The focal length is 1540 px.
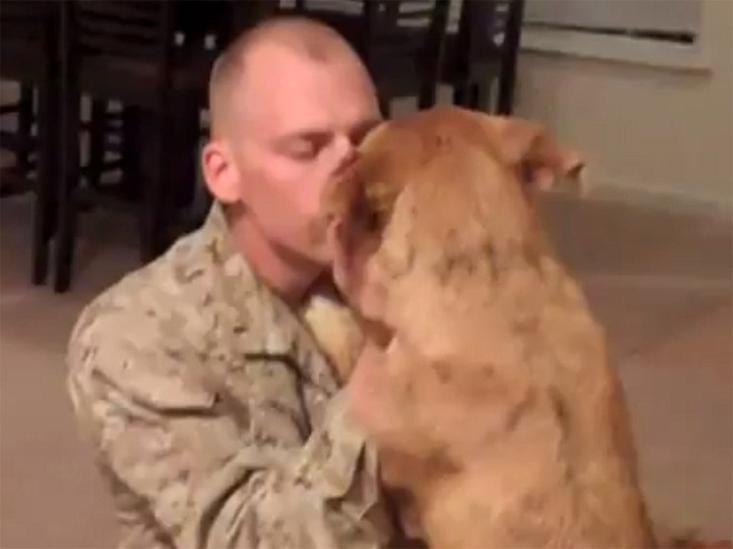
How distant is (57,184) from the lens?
12.6 feet

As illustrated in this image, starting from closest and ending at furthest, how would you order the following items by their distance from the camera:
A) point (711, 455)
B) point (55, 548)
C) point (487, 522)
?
point (487, 522)
point (55, 548)
point (711, 455)

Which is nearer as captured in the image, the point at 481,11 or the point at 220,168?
the point at 220,168

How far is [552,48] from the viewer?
5469 mm

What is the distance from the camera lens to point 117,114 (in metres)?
4.64

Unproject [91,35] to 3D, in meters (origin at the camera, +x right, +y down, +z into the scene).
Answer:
(-0.64, -0.56, 3.62)

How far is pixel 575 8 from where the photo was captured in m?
5.46

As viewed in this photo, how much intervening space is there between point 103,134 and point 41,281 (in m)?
0.79

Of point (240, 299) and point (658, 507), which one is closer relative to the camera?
point (240, 299)

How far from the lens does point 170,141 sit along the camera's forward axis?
3559 mm

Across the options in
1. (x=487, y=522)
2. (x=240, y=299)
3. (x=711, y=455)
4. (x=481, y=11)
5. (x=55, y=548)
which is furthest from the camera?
(x=481, y=11)

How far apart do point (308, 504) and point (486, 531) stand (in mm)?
157

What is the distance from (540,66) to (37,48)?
225 cm

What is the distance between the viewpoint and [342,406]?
130 centimetres

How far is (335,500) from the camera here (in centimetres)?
130

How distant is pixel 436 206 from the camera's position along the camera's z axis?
1253mm

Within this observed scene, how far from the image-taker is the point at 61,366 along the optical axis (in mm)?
3160

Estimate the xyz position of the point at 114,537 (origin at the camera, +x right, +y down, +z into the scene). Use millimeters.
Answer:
(-398, 416, 2430)

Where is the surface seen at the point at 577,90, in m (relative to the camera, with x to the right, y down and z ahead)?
(0.75, -0.65, 5.47)

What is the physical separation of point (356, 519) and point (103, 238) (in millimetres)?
2986

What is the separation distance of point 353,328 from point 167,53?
2110 millimetres

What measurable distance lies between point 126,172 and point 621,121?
1.94m
